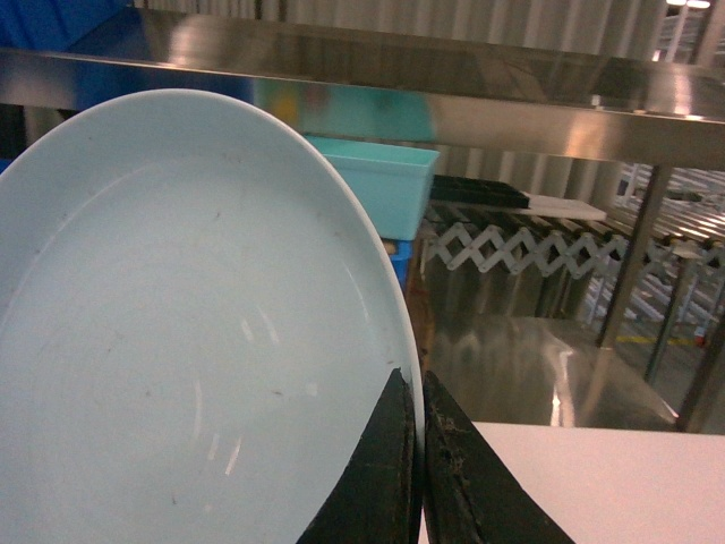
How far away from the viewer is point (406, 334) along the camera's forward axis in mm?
95

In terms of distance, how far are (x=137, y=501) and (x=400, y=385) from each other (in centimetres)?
8.7

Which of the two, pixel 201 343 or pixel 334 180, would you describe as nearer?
pixel 334 180

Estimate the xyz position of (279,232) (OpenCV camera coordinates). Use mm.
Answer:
(-24, -14, 124)

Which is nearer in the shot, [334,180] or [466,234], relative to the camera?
[334,180]

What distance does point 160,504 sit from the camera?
121mm

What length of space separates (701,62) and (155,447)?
144.3 cm

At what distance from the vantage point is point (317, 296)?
0.113 meters

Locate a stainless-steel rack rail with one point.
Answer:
(453, 90)

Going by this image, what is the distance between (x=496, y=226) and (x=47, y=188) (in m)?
1.443

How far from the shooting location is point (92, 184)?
14.7cm

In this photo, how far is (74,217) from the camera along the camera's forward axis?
151 millimetres

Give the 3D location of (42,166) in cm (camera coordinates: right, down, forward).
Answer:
(-10.1, -3.7, 14.1)

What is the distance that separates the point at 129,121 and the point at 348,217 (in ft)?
0.259

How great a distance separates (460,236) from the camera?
4.771ft

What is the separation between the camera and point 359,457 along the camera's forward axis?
72mm

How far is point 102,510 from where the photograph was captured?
0.125m

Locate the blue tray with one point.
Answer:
[368,195]
